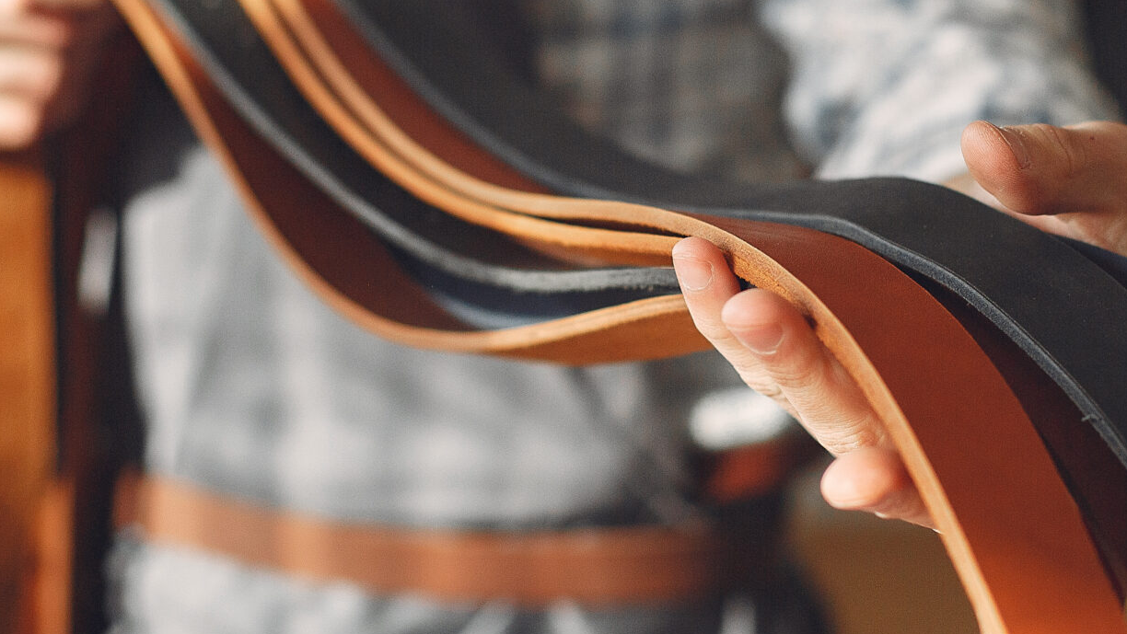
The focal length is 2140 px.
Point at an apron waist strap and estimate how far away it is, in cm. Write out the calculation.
Position in the image: (462, 551)
Opposite edges: (119, 518), (773, 570)
Size in the image = √((773 - 119)² + (570 - 518)²) = 656 px
Actual size ≈ 33.0 cm
Depth = focal length × actual size / size in the image = 2140 × 33.0 / 656 = 107.7 cm
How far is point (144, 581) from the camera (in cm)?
113.0
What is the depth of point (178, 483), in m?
1.112
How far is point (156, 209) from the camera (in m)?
1.103
